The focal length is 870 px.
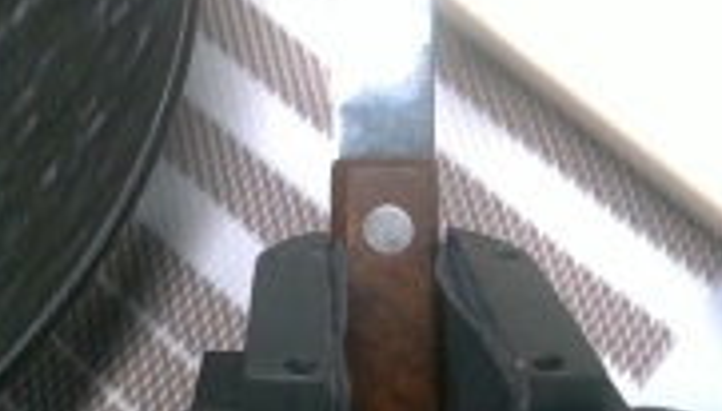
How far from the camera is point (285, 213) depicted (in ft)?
0.504

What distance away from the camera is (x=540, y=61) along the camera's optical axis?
16.0 cm

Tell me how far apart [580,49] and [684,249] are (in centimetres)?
4.1

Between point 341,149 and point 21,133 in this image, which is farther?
point 21,133

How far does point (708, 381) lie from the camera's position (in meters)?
0.147

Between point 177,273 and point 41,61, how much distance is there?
0.042 meters

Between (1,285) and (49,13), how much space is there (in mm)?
50

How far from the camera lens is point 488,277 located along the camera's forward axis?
0.092m

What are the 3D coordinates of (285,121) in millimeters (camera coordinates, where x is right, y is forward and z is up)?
(-14, 160, 15)

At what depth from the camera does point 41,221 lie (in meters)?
0.130

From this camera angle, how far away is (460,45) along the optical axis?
0.168m

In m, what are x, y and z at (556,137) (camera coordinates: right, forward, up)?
(0.035, 0.162, 0.012)

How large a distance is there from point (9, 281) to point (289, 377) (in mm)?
67

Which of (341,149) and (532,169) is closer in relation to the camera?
(341,149)

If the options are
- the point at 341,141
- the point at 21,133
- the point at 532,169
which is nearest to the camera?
the point at 341,141

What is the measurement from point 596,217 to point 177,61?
0.254 ft

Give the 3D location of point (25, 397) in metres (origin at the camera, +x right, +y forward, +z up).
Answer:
(-0.056, 0.139, -0.032)

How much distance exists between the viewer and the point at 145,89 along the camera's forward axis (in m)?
0.135

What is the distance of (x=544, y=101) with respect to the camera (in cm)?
16.4

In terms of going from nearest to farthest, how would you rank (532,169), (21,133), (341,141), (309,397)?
(309,397) → (341,141) → (21,133) → (532,169)

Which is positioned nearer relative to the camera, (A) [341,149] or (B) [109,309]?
(A) [341,149]

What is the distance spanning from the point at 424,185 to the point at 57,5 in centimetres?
8.3

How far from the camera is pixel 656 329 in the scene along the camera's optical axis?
14.9 cm
